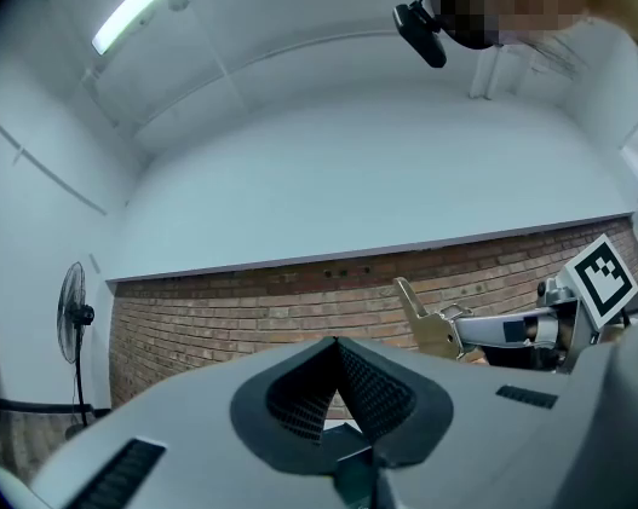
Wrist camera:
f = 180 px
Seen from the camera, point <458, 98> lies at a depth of 41.0 inches.
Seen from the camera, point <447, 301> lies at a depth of 28.9 inches.
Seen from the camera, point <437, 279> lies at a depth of 30.7 inches.
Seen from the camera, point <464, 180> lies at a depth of 30.5 inches.
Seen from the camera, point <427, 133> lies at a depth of 37.4 inches.
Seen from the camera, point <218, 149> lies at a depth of 57.3 inches.
